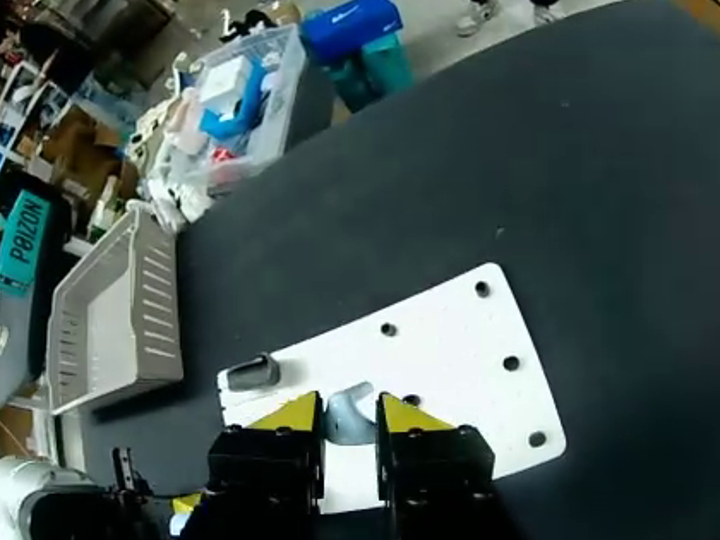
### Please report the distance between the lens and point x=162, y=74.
~2.874 metres

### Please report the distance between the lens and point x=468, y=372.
~0.253 metres

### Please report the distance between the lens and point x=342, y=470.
~0.270 metres

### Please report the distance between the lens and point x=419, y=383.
~0.267 metres

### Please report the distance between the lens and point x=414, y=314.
~0.286 metres

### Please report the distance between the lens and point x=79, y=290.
~0.528 metres

